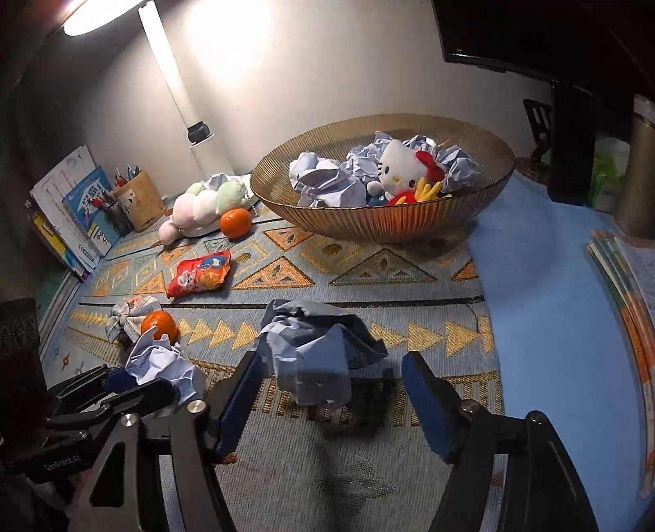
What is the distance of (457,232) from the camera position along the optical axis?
0.708 ft

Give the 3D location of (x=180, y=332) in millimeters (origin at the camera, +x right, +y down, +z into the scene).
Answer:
(-150, 43, 218)

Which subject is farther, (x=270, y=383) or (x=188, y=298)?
(x=188, y=298)

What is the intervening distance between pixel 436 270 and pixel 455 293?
28 mm

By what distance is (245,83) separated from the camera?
28.8 cm

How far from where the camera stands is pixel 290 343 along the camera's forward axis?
0.12 metres

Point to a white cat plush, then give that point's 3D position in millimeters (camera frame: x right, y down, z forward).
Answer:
(398, 166), at (58, -106, 192)

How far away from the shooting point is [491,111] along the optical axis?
25.5cm

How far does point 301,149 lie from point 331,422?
319 mm

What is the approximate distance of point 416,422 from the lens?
4.94 inches

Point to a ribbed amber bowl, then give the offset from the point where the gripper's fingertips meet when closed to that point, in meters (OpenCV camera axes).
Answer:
(368,221), offset (0.023, -0.080, 0.025)

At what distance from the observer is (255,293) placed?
0.740ft

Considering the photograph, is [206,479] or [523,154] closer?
[206,479]

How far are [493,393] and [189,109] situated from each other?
0.48m

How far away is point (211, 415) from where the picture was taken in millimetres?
69

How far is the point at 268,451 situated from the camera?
0.13m

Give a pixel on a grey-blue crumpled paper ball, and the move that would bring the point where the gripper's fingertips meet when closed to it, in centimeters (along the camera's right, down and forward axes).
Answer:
(315, 356), offset (-0.8, -0.6, -1.4)

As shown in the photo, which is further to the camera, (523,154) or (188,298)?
(523,154)

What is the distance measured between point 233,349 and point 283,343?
3.73 inches

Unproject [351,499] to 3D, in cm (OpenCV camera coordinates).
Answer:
(1.2, 11.6, 10.4)

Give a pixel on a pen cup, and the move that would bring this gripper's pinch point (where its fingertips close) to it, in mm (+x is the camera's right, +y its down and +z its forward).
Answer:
[141,199], offset (-409, -234, 276)
